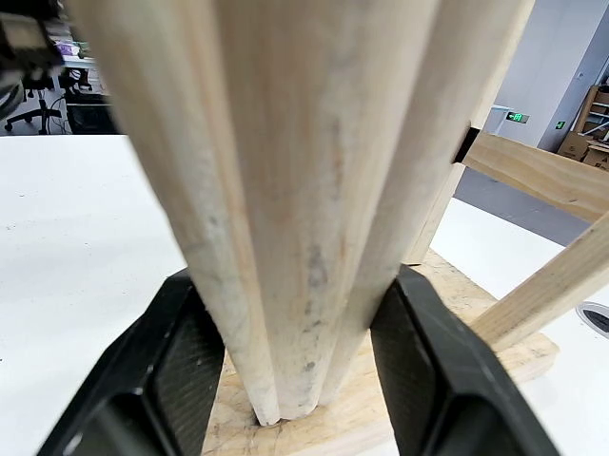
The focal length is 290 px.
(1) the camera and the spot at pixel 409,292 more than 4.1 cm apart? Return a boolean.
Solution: true
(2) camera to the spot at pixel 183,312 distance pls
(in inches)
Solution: Roughly 2.6 in from the viewpoint.
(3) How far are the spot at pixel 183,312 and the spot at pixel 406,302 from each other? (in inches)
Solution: About 2.1 in, straight-line.
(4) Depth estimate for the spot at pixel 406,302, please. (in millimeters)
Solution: Somewhere near 70 mm.
